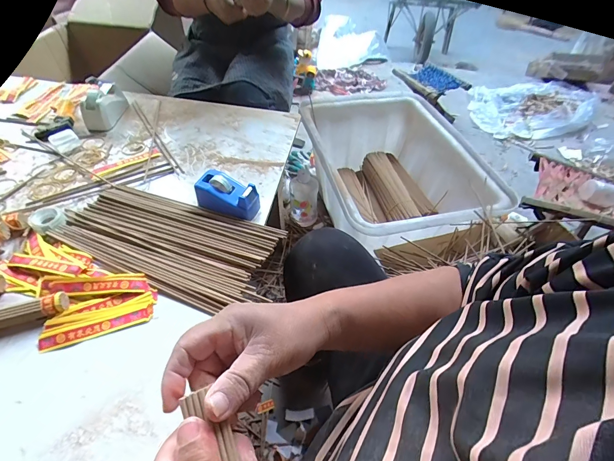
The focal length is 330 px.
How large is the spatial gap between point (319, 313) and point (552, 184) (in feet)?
2.812

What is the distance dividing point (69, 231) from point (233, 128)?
0.382 meters

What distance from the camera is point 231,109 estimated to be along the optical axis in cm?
77.0

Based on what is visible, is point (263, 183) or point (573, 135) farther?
point (573, 135)

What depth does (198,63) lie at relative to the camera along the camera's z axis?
923 mm

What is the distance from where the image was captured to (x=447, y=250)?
77.9cm

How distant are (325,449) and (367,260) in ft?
0.892

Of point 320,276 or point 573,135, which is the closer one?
point 320,276

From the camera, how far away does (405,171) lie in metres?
1.099

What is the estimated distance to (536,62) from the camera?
2.015 m

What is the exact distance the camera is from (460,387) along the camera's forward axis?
178 millimetres

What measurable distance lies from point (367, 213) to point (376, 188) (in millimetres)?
111

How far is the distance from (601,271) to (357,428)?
178 millimetres

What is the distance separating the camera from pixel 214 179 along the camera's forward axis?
52.7cm

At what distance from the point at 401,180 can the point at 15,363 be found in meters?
0.996

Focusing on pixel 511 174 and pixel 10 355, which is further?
pixel 511 174

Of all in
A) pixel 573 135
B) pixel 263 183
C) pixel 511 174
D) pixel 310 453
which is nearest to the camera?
pixel 310 453

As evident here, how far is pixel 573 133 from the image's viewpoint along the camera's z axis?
59.23 inches

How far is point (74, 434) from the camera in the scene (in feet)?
1.124

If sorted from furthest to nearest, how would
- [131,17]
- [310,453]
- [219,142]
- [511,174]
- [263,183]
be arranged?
[511,174], [131,17], [219,142], [263,183], [310,453]

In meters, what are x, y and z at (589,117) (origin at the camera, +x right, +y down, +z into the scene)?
(1.342, -0.539, 1.547)

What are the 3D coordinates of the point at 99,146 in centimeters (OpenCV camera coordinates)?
(-42.5, -17.2, 66.6)

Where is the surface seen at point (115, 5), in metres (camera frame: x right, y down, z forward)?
(-0.649, -0.763, 1.104)
